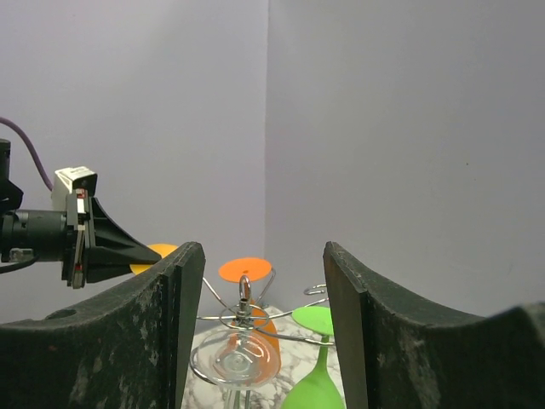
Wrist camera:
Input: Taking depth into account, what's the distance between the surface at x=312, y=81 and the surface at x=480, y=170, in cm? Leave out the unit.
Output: 44.1
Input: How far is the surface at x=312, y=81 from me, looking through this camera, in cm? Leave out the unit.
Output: 82.6
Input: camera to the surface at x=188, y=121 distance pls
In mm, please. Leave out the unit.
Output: 819
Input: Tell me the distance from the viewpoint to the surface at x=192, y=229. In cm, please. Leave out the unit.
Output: 88.1
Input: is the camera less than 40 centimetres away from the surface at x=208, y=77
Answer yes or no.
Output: no
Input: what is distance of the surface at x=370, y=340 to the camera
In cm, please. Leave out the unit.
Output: 7.6
